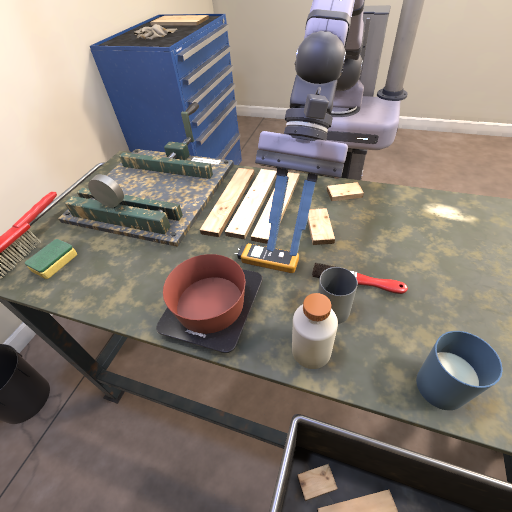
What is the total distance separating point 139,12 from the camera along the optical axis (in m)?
1.861

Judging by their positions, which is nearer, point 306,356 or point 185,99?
point 306,356

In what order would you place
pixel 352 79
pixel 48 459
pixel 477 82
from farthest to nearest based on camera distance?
pixel 477 82, pixel 48 459, pixel 352 79

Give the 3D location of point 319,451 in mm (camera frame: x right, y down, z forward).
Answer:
(137, 421, 686)

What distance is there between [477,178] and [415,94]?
0.881m

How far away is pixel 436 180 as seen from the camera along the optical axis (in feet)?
7.356

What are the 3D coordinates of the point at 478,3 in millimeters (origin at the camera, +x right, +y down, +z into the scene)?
(1462, -1659, 2096)

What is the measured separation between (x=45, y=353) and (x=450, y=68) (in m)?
3.209

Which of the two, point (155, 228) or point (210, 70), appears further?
point (210, 70)

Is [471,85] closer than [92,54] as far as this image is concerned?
No

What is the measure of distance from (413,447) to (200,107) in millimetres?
1903

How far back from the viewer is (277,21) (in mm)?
2527

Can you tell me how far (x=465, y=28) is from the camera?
2203 mm

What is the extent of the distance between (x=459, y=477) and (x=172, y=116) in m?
1.814

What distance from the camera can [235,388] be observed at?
1.350 metres

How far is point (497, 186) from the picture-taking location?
7.057ft

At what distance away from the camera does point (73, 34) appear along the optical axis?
1.499 metres

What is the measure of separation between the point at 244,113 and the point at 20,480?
3.080 metres

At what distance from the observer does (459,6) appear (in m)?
2.135

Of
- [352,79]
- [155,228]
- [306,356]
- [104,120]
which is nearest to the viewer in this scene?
[306,356]

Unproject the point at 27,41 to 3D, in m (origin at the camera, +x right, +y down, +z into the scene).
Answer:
(-0.941, -0.884, 1.314)

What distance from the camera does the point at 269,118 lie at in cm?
309.6

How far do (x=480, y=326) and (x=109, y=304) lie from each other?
756mm
